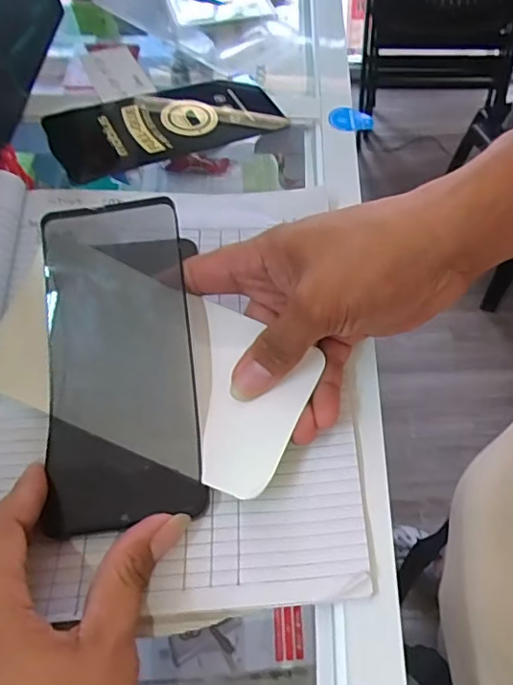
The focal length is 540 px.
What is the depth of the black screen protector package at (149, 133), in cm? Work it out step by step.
Endpoints: (52, 155), (270, 97)
True size ≈ 16.3 cm
Size in the image = √((270 - 52)² + (155 - 97)²) = 226 px
Depth = focal length · true size / size in the image = 540 · 16.3 / 226 = 38.9 cm
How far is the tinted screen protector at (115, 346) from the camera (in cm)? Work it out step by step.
Endpoints: (87, 207), (121, 530)
True size ≈ 16.2 cm
Size in the image = √((121 - 87)² + (530 - 207)²) = 325 px
Depth = focal length · true size / size in the image = 540 · 16.2 / 325 = 26.9 cm
